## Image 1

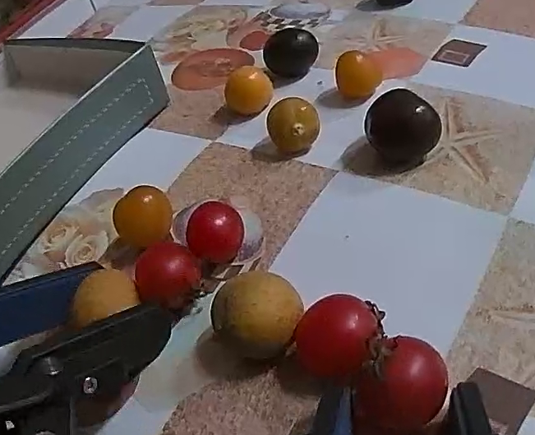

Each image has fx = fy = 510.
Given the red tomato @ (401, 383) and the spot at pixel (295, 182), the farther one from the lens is the spot at pixel (295, 182).
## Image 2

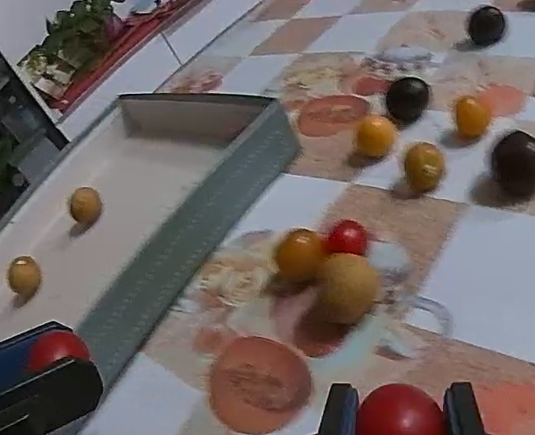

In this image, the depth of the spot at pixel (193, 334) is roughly 23.2 centimetres.
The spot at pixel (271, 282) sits 23.0 centimetres from the camera.
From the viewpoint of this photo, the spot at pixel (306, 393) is 18.1 centimetres away.
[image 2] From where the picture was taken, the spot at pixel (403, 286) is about 19.3 centimetres away.
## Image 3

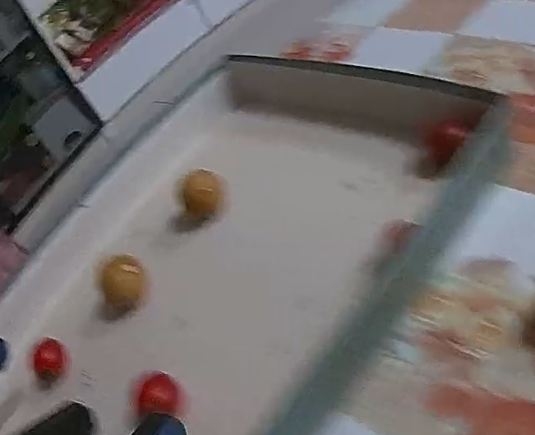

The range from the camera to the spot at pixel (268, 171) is 28.2 centimetres.
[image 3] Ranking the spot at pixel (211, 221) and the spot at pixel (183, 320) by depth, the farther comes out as the spot at pixel (211, 221).
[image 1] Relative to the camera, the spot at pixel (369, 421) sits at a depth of 11.2 centimetres.
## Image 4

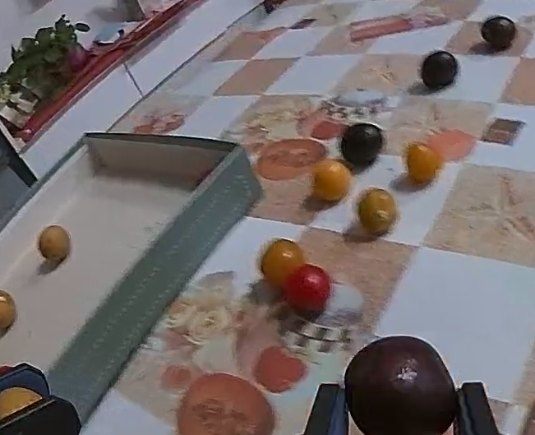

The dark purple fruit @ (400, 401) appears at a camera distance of 10.3 centimetres.
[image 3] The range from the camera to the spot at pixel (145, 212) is 30.9 centimetres.
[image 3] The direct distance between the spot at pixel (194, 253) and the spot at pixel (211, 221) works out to 2.2 centimetres.
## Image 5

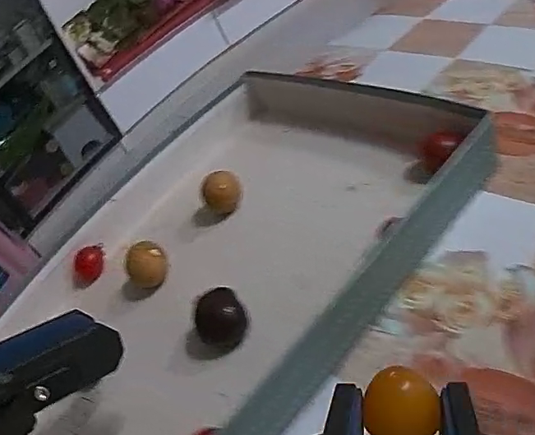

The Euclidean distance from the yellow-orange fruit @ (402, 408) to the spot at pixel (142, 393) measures 16.5 centimetres.
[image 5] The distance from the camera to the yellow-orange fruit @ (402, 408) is 10.8 centimetres.
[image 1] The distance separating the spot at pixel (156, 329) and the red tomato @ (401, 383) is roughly 7.9 centimetres.
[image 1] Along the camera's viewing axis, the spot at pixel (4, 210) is 19.7 centimetres out.
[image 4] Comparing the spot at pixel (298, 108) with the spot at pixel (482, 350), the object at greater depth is the spot at pixel (298, 108).
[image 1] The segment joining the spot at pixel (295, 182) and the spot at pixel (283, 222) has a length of 2.0 centimetres.
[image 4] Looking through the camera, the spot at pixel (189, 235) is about 26.8 centimetres away.
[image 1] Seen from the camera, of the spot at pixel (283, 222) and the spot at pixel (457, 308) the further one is the spot at pixel (283, 222).
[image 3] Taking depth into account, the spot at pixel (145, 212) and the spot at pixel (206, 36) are 175.8 centimetres apart.
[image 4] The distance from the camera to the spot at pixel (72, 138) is 184.1 centimetres.
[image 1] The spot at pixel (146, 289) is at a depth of 15.8 centimetres.
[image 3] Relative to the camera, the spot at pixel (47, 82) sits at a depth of 158.8 centimetres.
